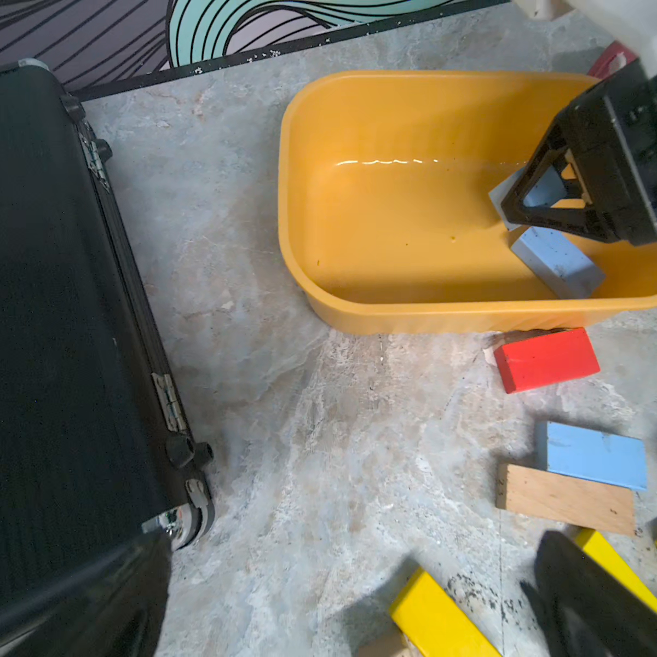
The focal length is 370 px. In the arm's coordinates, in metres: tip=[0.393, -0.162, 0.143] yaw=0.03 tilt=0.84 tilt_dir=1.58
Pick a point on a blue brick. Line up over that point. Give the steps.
Blue brick: pixel (555, 263)
Going straight down, the gripper lands at: (345, 510)
Gap right in the image ≈ 0.148 m
Gap up in the image ≈ 0.150 m
Image right, in the arm's axes = (cos(yaw), sin(yaw)) = (cos(0.03), sin(0.03)) = (1.000, 0.030)
Image up, in the arm's axes = (-sin(yaw), cos(yaw)) = (-0.030, 1.000)
Move = gap right · image right + gap up · image up = 0.148 · (1.000, 0.030) + 0.150 · (-0.030, 1.000) = (0.143, 0.154) m
New position = tip + move = (0.393, -0.162) + (0.143, 0.154) = (0.536, -0.008) m
Length of the move = √(0.143² + 0.154²) = 0.210 m
Lined up before moving (within 0.02 m)? 0.210 ≥ 0.02, so no
